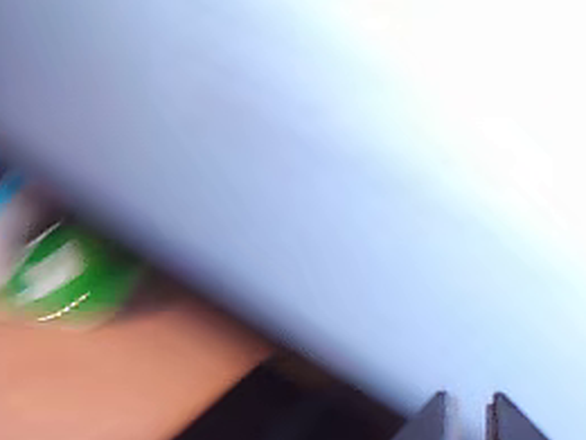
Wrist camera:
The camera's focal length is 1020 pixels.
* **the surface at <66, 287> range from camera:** 0.648 meters
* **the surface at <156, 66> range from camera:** 0.431 meters
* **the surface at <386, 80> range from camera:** 0.343 meters
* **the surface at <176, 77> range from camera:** 0.425 meters
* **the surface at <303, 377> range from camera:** 0.586 meters
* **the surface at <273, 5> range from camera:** 0.366 meters
